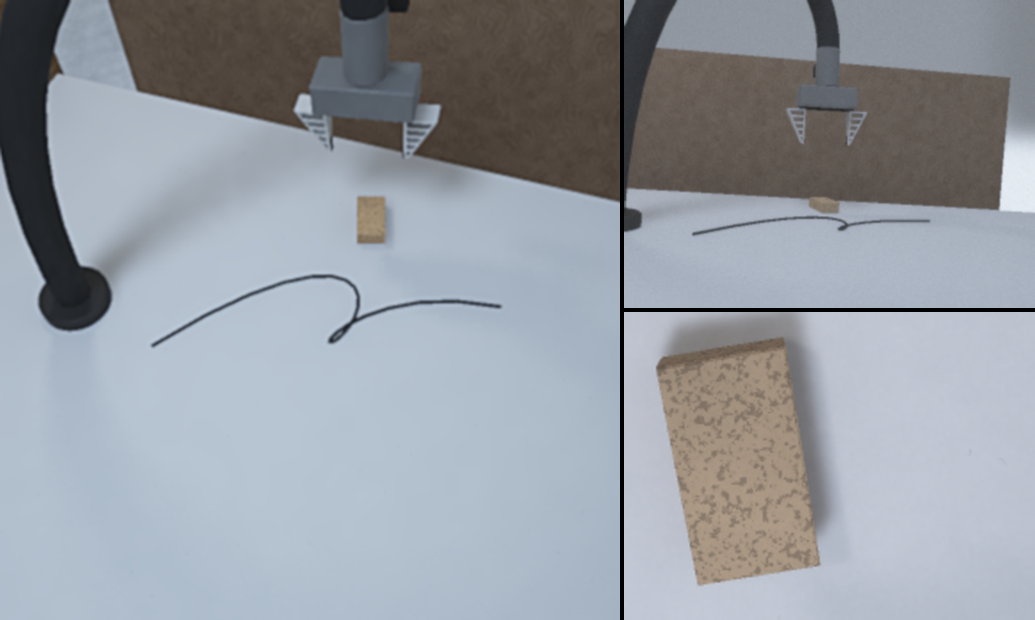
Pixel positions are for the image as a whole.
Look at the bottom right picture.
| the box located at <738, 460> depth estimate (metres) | 0.259 |
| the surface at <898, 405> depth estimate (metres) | 0.280 |
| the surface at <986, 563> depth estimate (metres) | 0.298 |
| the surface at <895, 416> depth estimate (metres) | 0.281 |
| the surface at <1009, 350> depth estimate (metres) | 0.279 |
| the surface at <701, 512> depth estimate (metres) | 0.262 |
